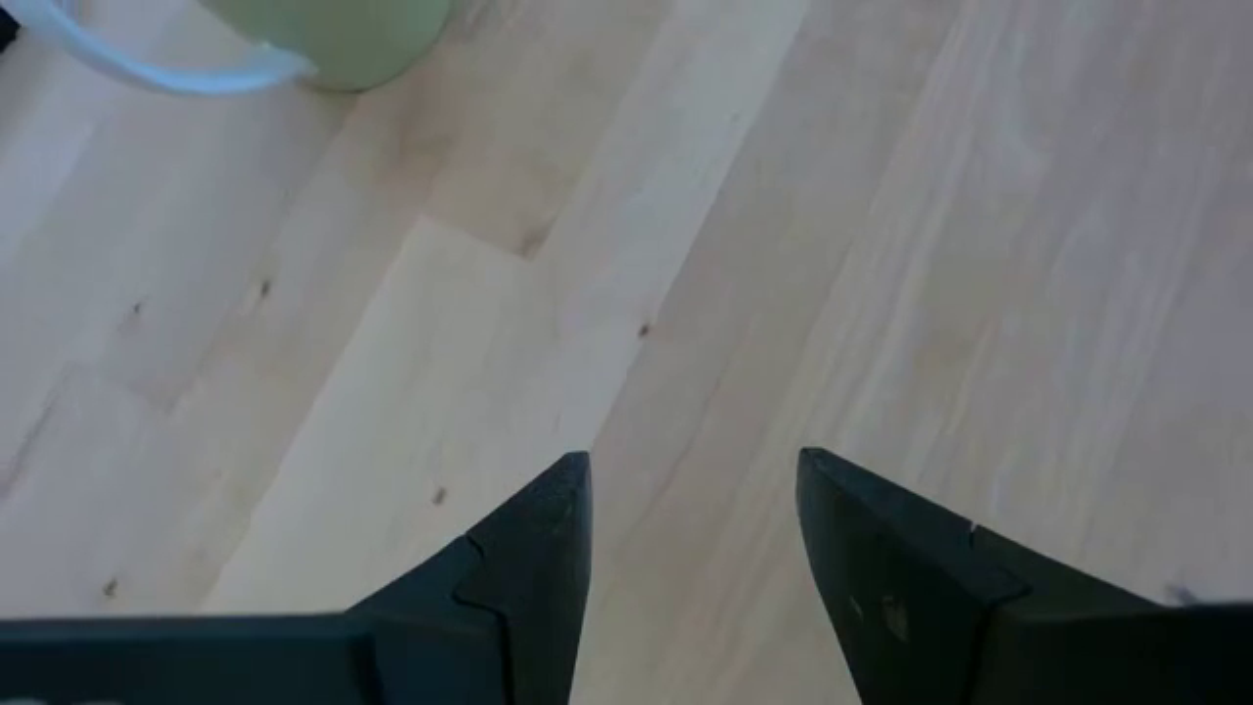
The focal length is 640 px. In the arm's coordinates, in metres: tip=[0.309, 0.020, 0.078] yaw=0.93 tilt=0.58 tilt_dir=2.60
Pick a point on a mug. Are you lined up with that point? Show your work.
Mug: at (333, 42)
Going straight down, the gripper lands at: (685, 487)
Offset right in the picture ≈ -0.118 m
Offset up in the picture ≈ 0.152 m
Picture right, in the arm's axes = (cos(yaw), sin(yaw)) = (cos(0.93), sin(0.93)) = (0.598, 0.802)
Picture up, in the arm's axes = (-sin(yaw), cos(yaw)) = (-0.802, 0.598)
Move = offset right × picture right + offset up × picture up = -0.118 × (0.598, 0.802) + 0.152 × (-0.802, 0.598) = (-0.192, -0.004) m
New position = tip + move = (0.309, 0.020) + (-0.192, -0.004) = (0.117, 0.016) m
Length of the move = √((-0.192)² + (-0.004)²) = 0.192 m
Lined up (within 0.02 m)? 0.192 ≥ 0.02, so no
